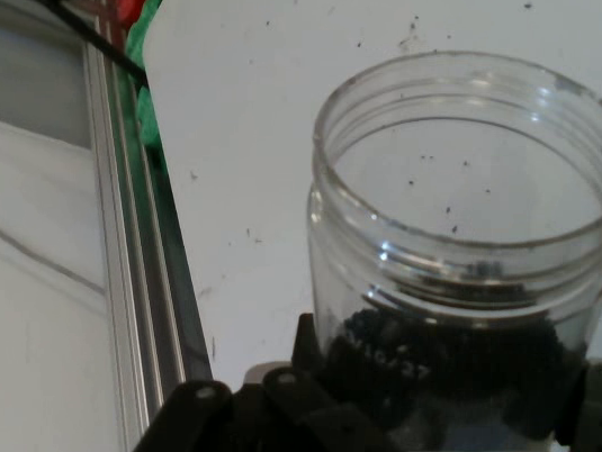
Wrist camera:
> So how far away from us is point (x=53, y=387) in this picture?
70.0cm
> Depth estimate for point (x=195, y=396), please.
13.4cm
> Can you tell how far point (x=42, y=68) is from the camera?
105.3cm
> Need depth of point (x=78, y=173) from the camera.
94.0cm
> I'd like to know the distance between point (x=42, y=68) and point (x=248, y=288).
69.5cm
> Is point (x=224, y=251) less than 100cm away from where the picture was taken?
yes
